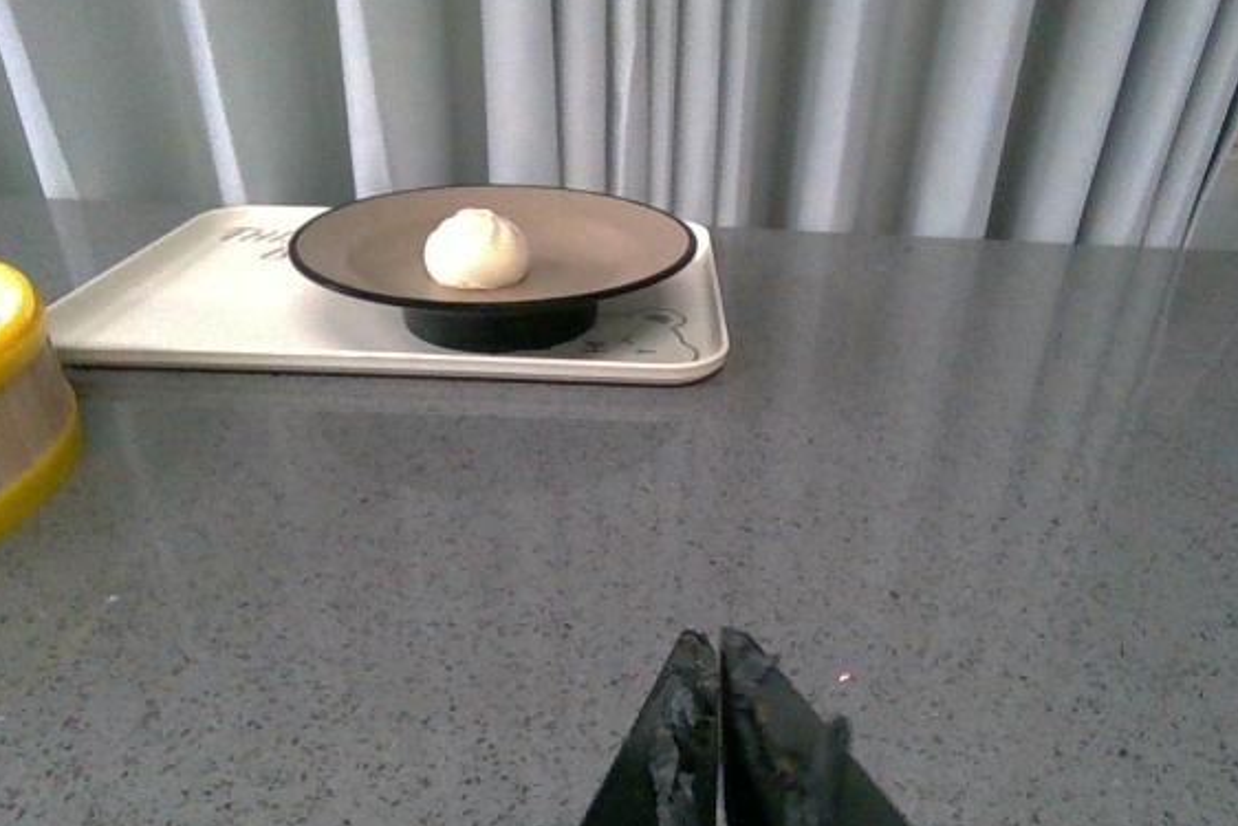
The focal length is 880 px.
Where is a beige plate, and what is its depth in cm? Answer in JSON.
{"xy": [600, 247], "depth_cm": 54.9}
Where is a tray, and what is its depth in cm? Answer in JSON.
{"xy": [212, 298], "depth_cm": 53.6}
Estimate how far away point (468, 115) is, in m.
0.702
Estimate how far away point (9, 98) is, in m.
0.729
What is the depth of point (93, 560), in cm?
31.4
